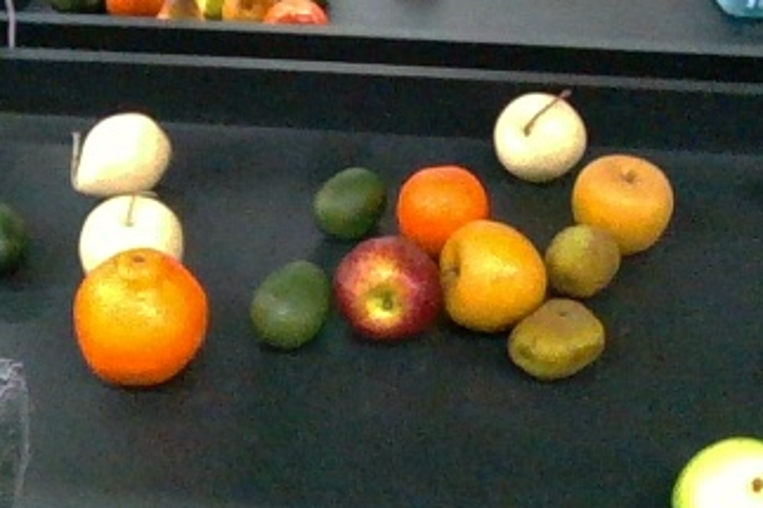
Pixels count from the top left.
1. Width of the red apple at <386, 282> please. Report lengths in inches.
3.2in
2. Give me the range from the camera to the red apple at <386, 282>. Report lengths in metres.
0.706m
